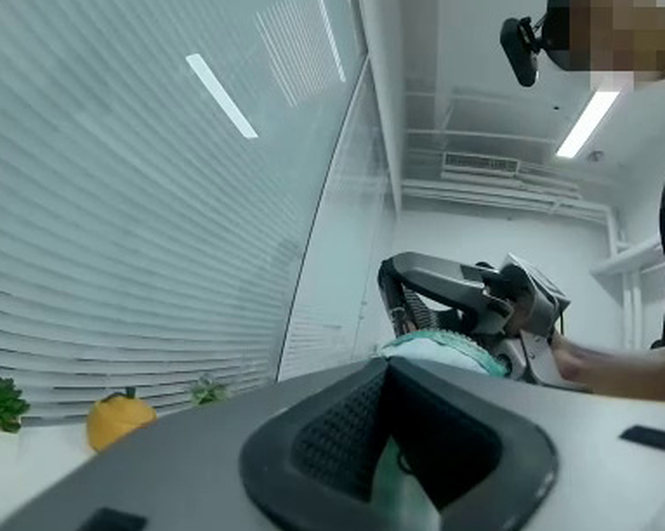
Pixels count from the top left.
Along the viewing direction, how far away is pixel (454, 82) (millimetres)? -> 2051
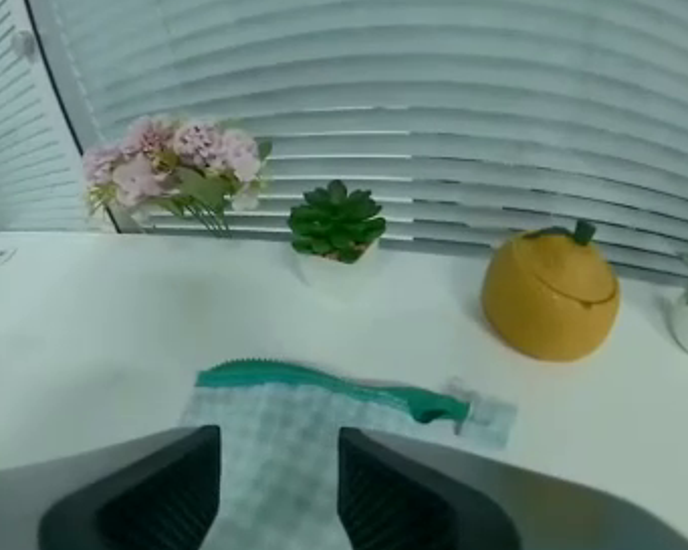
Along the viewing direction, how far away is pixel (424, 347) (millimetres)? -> 211
